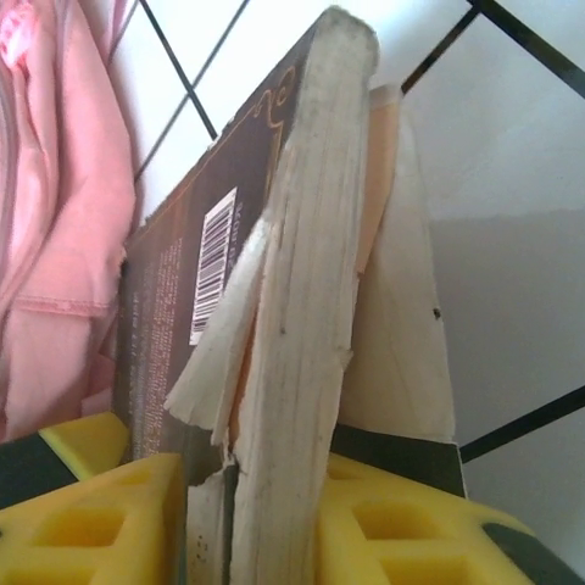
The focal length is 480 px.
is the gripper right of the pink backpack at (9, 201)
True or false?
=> true
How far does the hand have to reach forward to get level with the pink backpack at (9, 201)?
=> 0.183 metres
